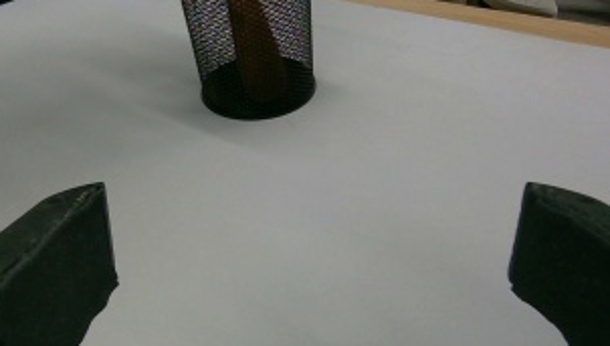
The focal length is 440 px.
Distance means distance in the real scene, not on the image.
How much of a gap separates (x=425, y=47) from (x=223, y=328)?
0.279 m

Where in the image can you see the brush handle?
(249, 33)

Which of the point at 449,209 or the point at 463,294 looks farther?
the point at 449,209

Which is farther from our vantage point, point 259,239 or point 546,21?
point 546,21

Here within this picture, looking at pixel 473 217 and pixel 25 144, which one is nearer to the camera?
pixel 473 217

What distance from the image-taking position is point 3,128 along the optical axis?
0.294 m

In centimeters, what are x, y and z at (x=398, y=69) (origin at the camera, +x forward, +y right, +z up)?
(33.5, 7.0, 7.7)

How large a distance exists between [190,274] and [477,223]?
136 millimetres

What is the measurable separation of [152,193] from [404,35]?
25.6 centimetres

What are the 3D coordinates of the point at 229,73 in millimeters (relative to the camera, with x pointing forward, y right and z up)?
(272, -48, 62)

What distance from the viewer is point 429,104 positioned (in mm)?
296

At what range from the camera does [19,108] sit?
314 millimetres

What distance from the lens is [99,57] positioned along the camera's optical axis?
1.233ft

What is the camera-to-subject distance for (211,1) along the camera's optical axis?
241mm

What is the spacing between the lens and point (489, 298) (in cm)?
18.3

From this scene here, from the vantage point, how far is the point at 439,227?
0.698ft

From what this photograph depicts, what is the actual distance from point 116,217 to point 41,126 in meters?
0.124

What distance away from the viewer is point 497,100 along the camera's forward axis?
0.973 ft
